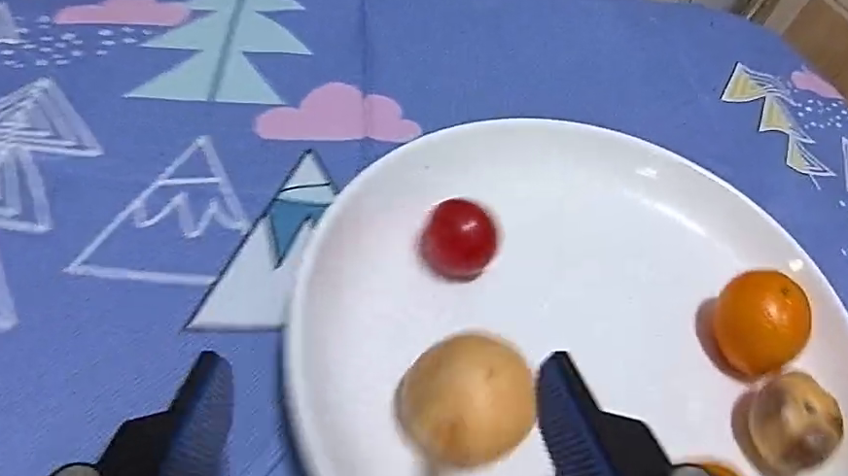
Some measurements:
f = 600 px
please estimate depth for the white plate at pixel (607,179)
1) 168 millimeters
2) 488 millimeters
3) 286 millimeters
3

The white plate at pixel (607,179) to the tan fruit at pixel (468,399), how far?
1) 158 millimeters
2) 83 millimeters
1

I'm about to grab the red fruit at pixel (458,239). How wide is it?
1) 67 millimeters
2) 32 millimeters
2

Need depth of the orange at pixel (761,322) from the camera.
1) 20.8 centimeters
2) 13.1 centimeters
1

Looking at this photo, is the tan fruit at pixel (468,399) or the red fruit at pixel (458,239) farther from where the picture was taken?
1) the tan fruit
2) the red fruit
2

